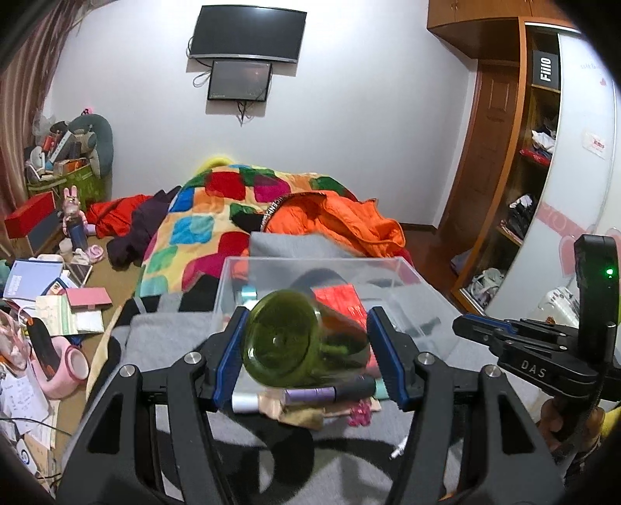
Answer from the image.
Does the photo show a pink trinket? Yes or no?
Yes.

